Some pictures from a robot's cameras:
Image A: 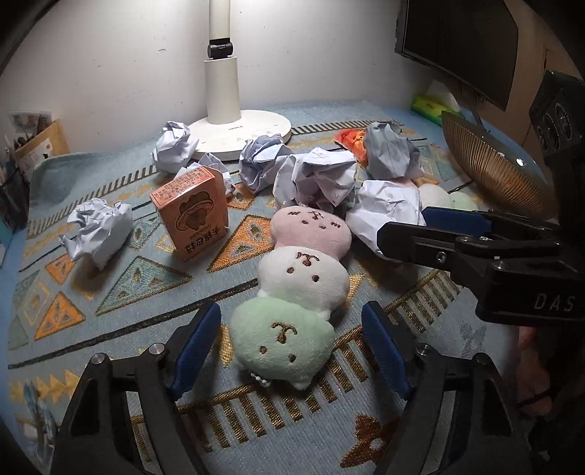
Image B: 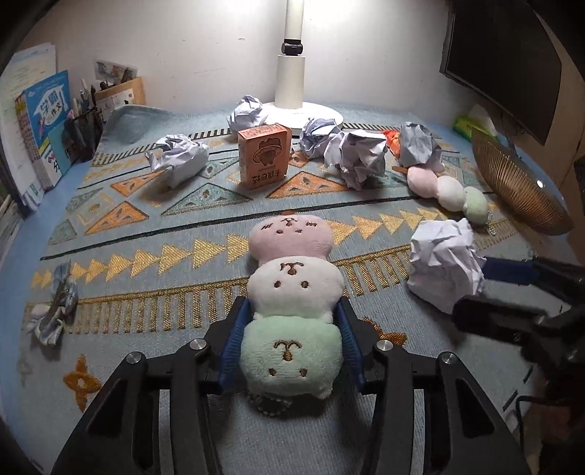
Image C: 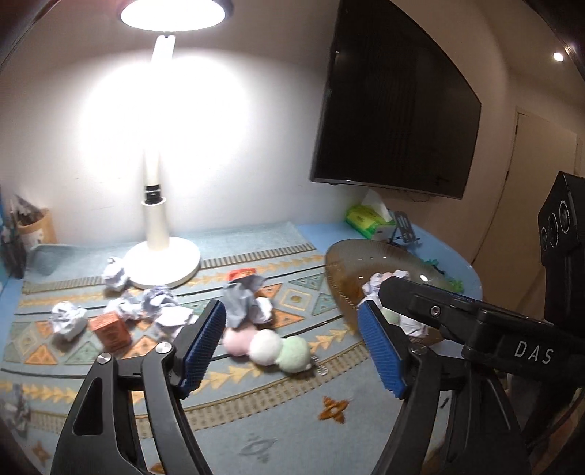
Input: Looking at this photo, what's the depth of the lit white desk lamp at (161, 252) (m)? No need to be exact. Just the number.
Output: 0.39
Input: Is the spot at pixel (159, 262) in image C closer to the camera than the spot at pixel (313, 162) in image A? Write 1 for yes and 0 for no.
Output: 0
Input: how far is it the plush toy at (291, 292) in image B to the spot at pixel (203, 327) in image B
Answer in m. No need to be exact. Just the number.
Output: 0.06
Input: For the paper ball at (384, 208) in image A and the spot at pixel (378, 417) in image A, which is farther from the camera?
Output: paper ball at (384, 208) in image A
